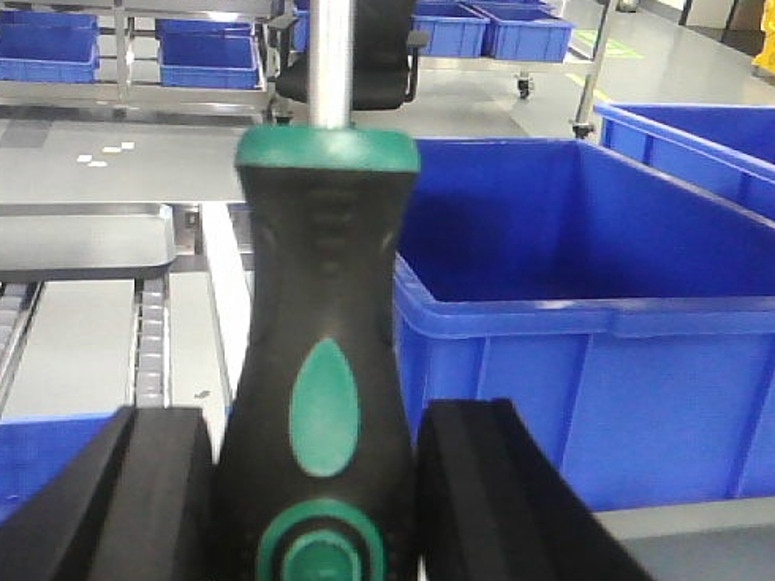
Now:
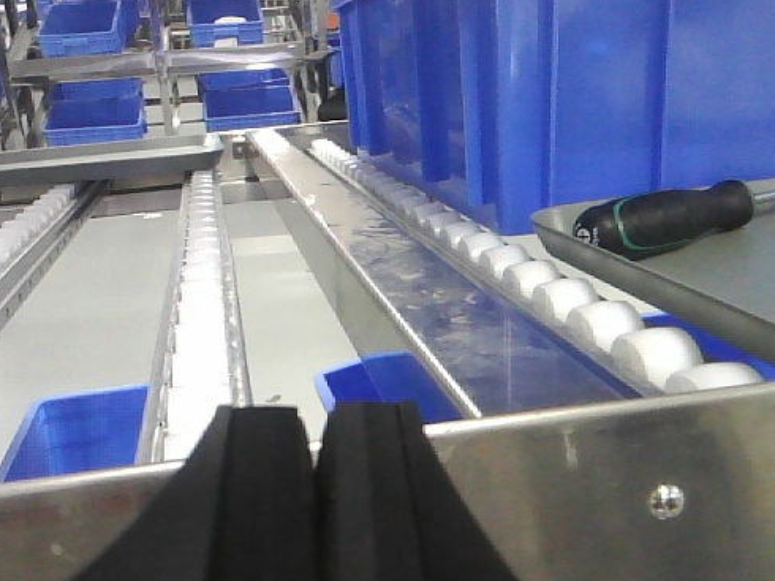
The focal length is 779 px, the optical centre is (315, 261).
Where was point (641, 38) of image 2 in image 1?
[551, 403]
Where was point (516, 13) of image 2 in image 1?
[447, 382]
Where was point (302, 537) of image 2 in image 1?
on the gripper
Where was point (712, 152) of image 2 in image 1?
[599, 485]
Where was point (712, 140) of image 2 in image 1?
[601, 476]
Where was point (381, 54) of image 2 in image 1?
hidden
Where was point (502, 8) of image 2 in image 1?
[435, 378]
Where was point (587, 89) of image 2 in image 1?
hidden
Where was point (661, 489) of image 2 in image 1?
out of view
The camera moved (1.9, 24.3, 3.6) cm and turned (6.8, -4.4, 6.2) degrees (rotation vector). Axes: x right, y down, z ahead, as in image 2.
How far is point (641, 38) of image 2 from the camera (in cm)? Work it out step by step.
In image 1: (551, 403)
Lens distortion: small
Without the rotation = (551, 403) rotated by (-6.8, 4.4, -6.2) degrees = (646, 475)
Shift in y = 475 − 38 = 437 px
Pixels from centre = 475 − 261 = 214 px
Depth = (focal length × move down − pixels from centre × move ahead) / shift = (779 × 24.3 − 214 × 3.6) / 437 = (18929.7 − 770.4) / 437 = 18159.3 / 437 = 41.6 cm
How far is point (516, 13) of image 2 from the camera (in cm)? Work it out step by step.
In image 1: (447, 382)
Lens distortion: small
Without the rotation = (447, 382) rotated by (-6.8, 4.4, -6.2) degrees = (532, 463)
Shift in y = 463 − 13 = 450 px
Pixels from centre = 463 − 261 = 202 px
Depth = (focal length × move down − pixels from centre × move ahead) / shift = (779 × 24.3 − 202 × 3.6) / 450 = (18929.7 − 727.2) / 450 = 18202.5 / 450 = 40.5 cm
